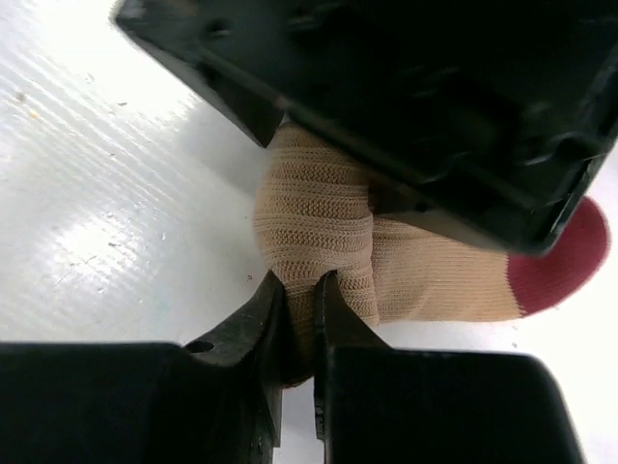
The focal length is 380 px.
Input: What's the distance from my viewpoint to the surface at (216, 93)?
Output: 95 mm.
Input: What's the distance from my viewpoint to the surface at (407, 32)?
Output: 56 mm.
Input: What's the distance from my viewpoint to the surface at (418, 224)?
Output: 121 mm.
Input: What's the distance from my viewpoint to the surface at (327, 166)?
Output: 119 mm.
Input: What's the distance from my viewpoint to the surface at (509, 305)?
Output: 177 mm.
